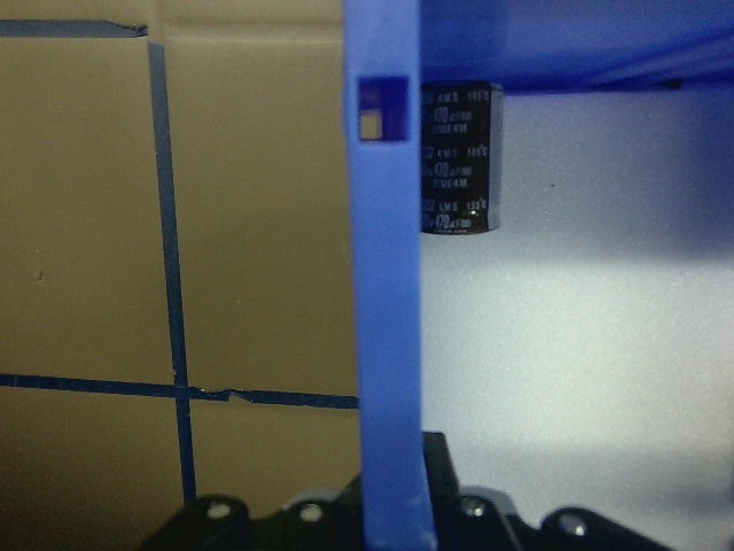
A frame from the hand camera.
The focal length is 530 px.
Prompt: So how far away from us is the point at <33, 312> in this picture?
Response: Roughly 37.3 centimeters

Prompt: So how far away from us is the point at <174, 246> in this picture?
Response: Roughly 35.2 centimeters

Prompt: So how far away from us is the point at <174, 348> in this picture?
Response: Roughly 37.1 centimeters

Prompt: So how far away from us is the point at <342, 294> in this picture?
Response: Roughly 35.1 centimeters

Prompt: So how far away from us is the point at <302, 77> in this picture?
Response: Roughly 32.0 centimeters

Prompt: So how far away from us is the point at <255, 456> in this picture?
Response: Roughly 38.6 centimeters

